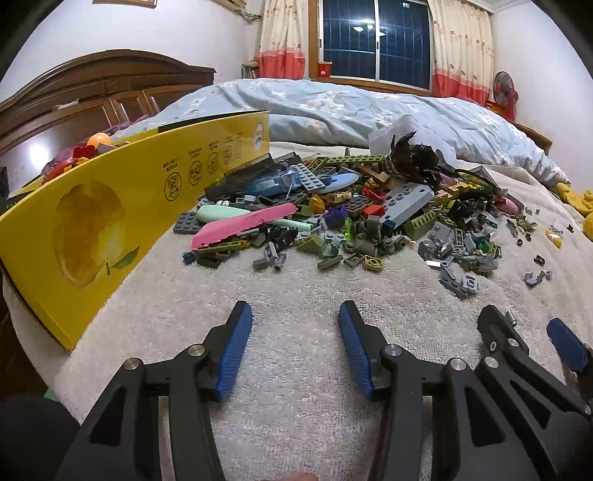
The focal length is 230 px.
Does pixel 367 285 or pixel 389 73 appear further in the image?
pixel 389 73

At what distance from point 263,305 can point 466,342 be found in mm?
117

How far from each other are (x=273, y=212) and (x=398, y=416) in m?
0.149

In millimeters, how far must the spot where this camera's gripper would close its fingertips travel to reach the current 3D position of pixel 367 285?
45

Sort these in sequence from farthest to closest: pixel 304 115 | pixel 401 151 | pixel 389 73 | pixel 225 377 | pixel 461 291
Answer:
pixel 389 73, pixel 304 115, pixel 401 151, pixel 461 291, pixel 225 377

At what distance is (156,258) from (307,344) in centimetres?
12.9

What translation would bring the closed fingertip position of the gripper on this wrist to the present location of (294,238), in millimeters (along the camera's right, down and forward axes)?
(-2, -42, 33)

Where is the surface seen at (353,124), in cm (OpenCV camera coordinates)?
(13.6, -30.2, 48.2)

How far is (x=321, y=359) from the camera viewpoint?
0.096 meters

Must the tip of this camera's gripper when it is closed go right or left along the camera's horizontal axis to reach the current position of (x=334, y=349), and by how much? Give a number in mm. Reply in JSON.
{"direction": "right", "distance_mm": 18}

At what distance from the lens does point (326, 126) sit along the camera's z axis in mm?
483

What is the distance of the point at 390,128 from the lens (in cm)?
22.1

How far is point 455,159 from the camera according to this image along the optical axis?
0.240m

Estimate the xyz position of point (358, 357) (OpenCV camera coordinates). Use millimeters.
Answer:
(24, 42, 79)

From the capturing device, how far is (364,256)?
0.150 metres

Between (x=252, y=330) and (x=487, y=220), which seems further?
(x=487, y=220)

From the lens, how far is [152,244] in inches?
6.50

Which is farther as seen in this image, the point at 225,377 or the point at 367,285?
the point at 367,285

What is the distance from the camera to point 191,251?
155 millimetres

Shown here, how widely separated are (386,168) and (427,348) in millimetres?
192

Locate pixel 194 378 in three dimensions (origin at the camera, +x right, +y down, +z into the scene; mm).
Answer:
(-34, 43, 61)

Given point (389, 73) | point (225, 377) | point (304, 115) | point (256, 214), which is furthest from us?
point (389, 73)

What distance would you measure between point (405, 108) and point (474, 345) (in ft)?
2.202

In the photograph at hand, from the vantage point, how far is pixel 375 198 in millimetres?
194

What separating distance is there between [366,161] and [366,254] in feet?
0.410

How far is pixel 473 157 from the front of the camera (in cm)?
43.9

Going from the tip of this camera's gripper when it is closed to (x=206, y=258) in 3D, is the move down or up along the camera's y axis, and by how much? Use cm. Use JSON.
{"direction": "up", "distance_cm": 2.8}
